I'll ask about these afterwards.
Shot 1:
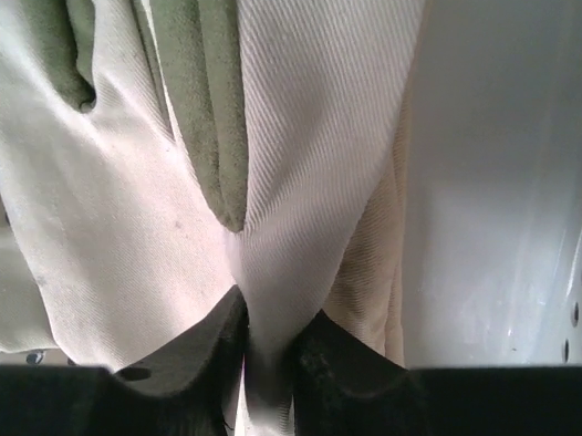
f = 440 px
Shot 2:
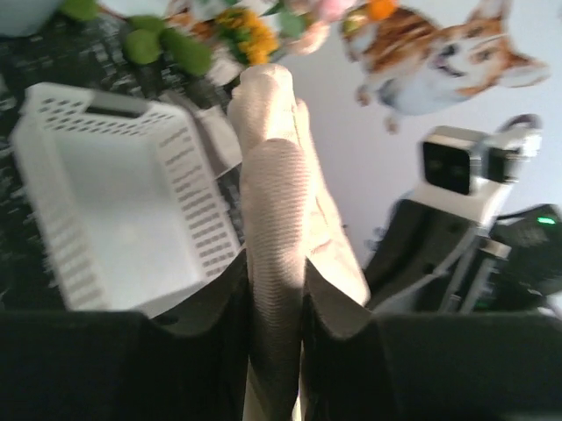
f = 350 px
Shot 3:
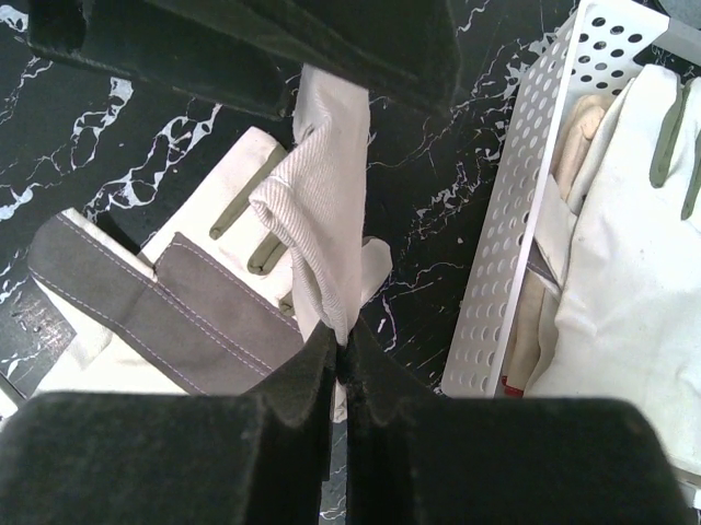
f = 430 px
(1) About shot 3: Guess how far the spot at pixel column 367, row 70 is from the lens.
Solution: 71 mm
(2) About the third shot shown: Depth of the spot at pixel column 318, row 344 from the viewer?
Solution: 110 mm
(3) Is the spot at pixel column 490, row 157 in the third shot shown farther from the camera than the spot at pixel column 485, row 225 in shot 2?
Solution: Yes
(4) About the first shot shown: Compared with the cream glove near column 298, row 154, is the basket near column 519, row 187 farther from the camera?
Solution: Yes
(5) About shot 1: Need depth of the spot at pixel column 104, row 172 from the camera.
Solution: 129 mm
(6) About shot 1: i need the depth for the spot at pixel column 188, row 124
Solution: 91 mm
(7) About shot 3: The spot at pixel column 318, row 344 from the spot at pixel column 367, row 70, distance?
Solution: 66 mm
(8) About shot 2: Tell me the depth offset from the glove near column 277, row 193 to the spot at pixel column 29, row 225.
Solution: 274 mm
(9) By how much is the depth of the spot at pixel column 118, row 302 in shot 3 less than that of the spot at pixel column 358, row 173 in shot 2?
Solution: 574 mm
